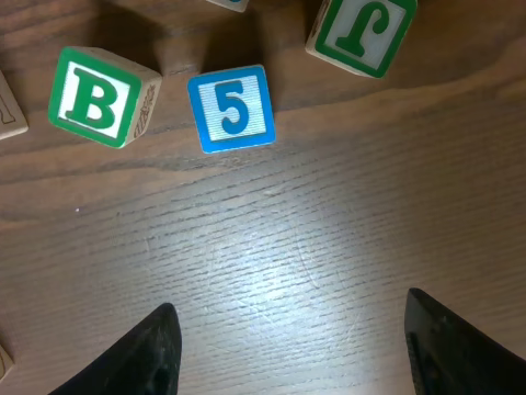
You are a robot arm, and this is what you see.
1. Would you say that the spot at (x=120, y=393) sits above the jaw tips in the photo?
no
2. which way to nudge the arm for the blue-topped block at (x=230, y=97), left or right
left
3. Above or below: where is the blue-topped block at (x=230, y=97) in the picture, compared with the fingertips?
above
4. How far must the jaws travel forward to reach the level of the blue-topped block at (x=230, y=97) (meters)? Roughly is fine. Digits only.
0.07
